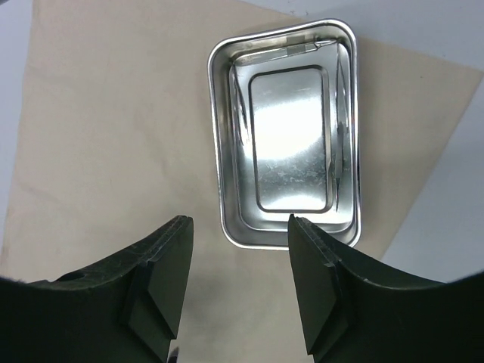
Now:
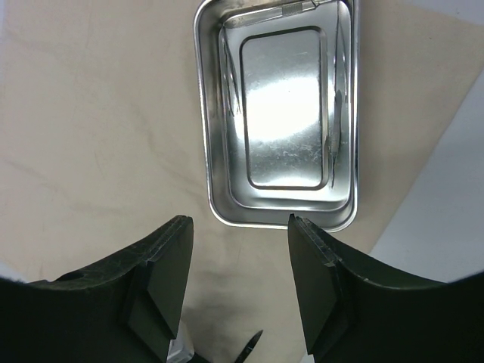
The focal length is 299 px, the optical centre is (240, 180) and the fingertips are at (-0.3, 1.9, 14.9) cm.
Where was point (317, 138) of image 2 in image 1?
[322, 165]
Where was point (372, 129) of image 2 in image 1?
[372, 157]
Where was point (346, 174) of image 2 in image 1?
[349, 198]
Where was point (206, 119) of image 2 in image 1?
[219, 146]
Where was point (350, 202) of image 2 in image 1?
[354, 224]
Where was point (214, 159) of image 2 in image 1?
[226, 185]
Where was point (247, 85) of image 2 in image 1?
[256, 116]
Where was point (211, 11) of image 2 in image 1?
[223, 52]
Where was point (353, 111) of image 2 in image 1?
[354, 140]
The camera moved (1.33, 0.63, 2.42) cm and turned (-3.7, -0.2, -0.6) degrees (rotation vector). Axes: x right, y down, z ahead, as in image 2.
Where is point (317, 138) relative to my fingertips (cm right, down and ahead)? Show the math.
Match in image 1: (322, 165)
Lens distortion: small
Without the rotation = (322, 165) rotated by (3.7, 0.2, 0.6) degrees = (324, 146)
Disparity in y = 146 - 138 = 8 px, too small to triangulate
Depth by eye ≈ 32.2 cm
Right of the camera = (x - centre x) × depth / focal length = (317 - 240) × 32.2 / 299 = 8.3 cm
Down from the camera = (y - centre y) × depth / focal length = (138 - 180) × 32.2 / 299 = -4.5 cm
Offset = (right, down, depth) - fingertips = (8.3, -4.5, 32.2) - (-0.3, 1.9, 14.9) = (8.6, -6.4, 17.3) cm
Between the fingers? no
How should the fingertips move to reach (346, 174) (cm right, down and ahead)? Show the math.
Match in image 1: (349, 198)
Lens distortion: small
Without the rotation = (349, 198) rotated by (3.7, 0.2, 0.6) degrees = (350, 180)
Disparity in y = 180 - 174 = 6 px, too small to triangulate
Depth by eye ≈ 31.8 cm
Right of the camera = (x - centre x) × depth / focal length = (346 - 240) × 31.8 / 299 = 11.3 cm
Down from the camera = (y - centre y) × depth / focal length = (174 - 180) × 31.8 / 299 = -0.6 cm
Offset = (right, down, depth) - fingertips = (11.3, -0.6, 31.8) - (-0.3, 1.9, 14.9) = (11.6, -2.5, 16.9) cm
Between the fingers? no
